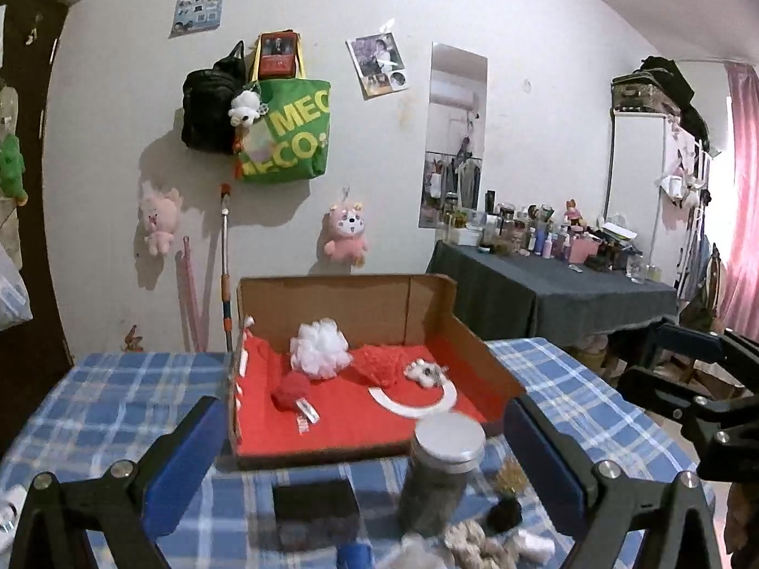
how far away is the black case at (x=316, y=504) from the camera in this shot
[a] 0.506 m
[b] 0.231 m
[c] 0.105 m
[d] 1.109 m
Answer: [b] 0.231 m
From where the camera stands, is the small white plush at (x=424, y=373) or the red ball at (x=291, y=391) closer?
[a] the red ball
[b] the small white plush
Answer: [a] the red ball
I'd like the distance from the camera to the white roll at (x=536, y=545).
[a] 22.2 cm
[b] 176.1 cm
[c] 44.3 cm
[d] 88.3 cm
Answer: [a] 22.2 cm
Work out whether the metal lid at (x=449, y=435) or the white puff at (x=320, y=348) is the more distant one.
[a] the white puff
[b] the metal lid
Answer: [a] the white puff
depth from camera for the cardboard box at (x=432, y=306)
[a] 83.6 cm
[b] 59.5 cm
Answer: [b] 59.5 cm
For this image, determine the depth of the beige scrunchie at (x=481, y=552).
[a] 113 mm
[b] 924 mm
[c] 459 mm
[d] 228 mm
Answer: [d] 228 mm
